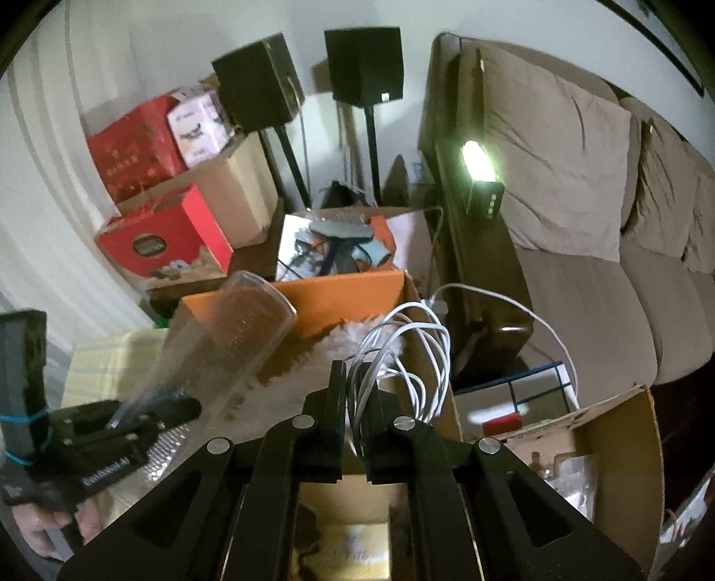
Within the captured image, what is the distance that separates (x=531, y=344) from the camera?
432 millimetres

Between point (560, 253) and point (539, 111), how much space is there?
36.4 centimetres

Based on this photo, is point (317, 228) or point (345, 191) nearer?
point (317, 228)

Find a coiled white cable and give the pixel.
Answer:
(402, 349)

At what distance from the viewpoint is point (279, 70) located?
0.42 m

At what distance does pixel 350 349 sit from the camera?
0.734ft

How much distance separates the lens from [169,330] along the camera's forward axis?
0.758 ft

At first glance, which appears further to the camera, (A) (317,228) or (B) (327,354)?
(A) (317,228)

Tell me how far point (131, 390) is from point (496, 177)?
2.096ft

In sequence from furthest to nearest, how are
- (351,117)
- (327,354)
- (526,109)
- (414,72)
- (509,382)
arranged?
(351,117)
(414,72)
(526,109)
(509,382)
(327,354)

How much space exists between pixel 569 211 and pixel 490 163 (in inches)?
13.36

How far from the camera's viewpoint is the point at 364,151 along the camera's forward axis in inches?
33.33

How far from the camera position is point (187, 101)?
410mm

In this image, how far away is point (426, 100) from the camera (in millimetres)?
680

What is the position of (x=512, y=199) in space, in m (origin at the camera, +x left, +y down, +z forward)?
(-0.373, -0.223, 0.524)

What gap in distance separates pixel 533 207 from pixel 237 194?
0.69m

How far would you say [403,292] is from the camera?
249 millimetres

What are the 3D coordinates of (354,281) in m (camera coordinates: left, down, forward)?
(-0.004, -0.014, 0.242)
